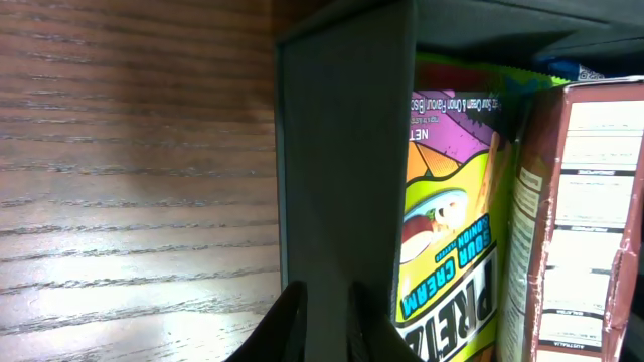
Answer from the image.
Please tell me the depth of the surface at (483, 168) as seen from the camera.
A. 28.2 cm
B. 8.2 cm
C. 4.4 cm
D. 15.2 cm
D. 15.2 cm
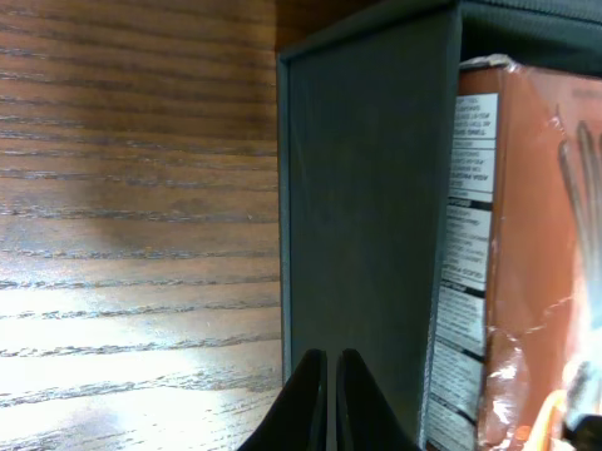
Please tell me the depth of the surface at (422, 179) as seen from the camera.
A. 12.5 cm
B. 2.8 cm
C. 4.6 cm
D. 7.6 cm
D. 7.6 cm
